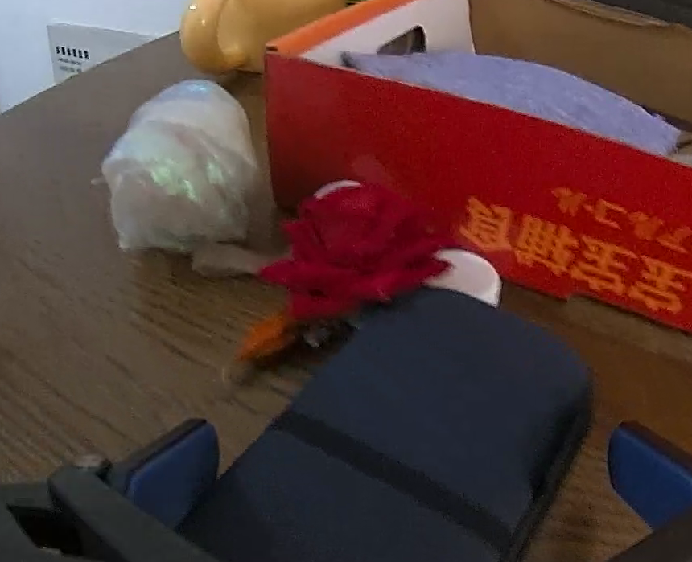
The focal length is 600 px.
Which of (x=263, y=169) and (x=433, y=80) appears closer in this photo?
(x=433, y=80)

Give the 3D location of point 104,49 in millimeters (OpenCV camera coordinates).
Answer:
(-478, -443, 1034)

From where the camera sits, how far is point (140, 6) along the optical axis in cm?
93.0

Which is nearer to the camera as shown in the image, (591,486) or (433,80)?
(591,486)

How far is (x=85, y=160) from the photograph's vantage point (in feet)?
0.993

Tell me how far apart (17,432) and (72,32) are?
1151 millimetres

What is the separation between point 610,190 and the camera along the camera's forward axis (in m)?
0.178

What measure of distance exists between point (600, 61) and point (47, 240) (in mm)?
350

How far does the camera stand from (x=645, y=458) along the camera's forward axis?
4.02 inches

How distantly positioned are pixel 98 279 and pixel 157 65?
246mm

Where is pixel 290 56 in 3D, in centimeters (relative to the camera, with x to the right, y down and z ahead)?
(-2.2, -8.3, 21.2)

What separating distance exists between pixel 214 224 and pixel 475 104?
0.102 m

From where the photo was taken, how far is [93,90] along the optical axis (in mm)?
380

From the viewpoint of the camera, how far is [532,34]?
0.372 metres

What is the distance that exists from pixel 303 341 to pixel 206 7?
0.236m

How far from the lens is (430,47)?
0.345 metres

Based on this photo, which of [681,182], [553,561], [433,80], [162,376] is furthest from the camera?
[433,80]

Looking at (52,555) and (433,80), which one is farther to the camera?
(433,80)

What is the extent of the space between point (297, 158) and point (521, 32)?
0.752ft

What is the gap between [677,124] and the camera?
1.130 ft

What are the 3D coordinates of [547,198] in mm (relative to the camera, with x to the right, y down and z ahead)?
(67, -28, 193)

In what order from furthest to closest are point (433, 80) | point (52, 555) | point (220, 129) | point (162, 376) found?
point (433, 80), point (220, 129), point (162, 376), point (52, 555)

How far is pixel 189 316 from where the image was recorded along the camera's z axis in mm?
212
